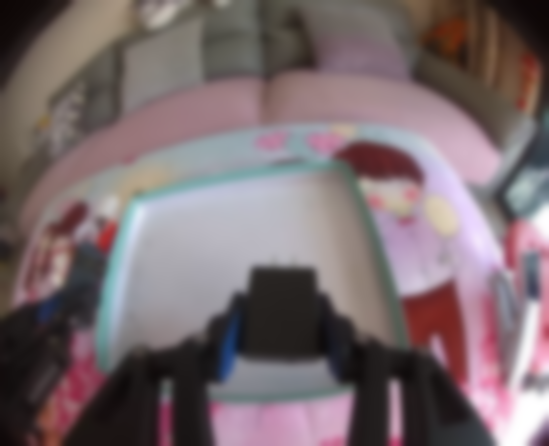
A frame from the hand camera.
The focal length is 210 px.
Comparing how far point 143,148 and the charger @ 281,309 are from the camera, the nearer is the charger @ 281,309.
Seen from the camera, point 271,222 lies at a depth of 230 mm.
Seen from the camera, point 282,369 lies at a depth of 154 mm.
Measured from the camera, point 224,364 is 66 mm away.
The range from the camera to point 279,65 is 650 mm.
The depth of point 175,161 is 322 mm.
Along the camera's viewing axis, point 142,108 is 573 mm out.
